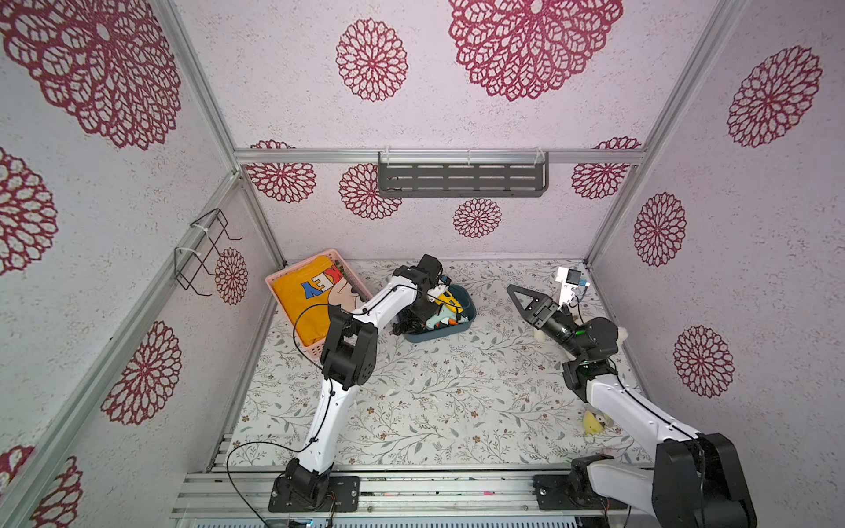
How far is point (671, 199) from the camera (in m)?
0.891
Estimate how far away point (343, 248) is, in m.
1.235
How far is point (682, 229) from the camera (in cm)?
85.3
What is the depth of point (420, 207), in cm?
111.8
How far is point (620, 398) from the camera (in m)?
0.545
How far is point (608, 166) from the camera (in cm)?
100.8
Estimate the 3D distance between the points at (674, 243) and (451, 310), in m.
0.631
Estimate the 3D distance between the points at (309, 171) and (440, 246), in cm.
51.8
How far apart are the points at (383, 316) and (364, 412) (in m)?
0.368
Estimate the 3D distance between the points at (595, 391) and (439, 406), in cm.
41.8
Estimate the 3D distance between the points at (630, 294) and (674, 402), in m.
0.351
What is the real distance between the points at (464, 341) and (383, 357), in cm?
25.5
